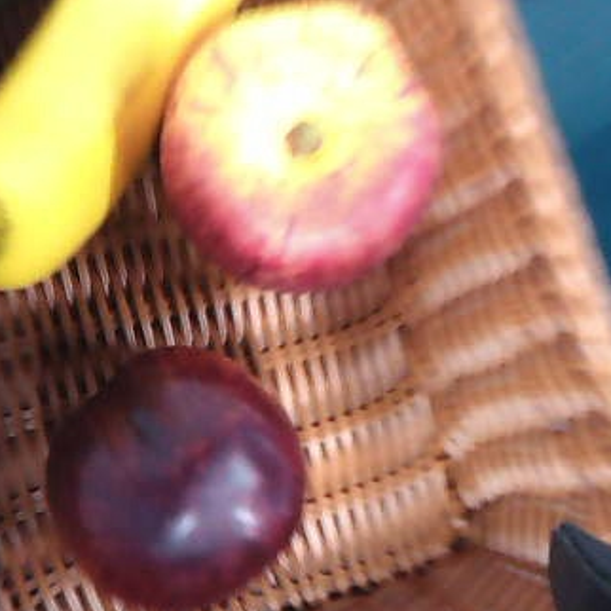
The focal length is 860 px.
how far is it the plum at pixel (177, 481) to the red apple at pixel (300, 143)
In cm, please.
Looks like 8.1 centimeters.
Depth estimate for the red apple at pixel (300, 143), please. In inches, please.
Maybe 7.7 inches.
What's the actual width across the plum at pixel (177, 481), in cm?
Close to 5.6 centimeters.
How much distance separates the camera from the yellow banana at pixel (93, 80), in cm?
Maybe 20.6 centimeters.
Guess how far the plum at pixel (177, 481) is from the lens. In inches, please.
Around 7.2 inches.
